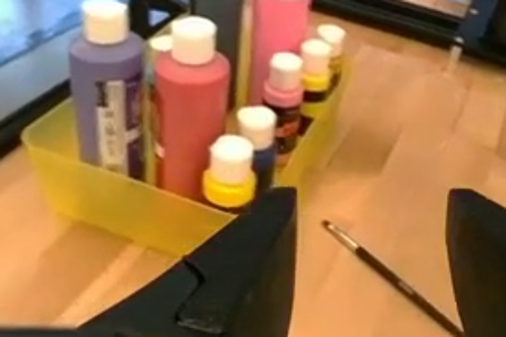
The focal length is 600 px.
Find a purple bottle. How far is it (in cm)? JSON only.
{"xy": [109, 48], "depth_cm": 39.1}
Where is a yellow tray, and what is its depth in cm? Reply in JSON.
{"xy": [99, 198], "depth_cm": 41.6}
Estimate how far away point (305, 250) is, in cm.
45.4
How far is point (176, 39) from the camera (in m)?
0.377
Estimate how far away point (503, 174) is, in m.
0.565
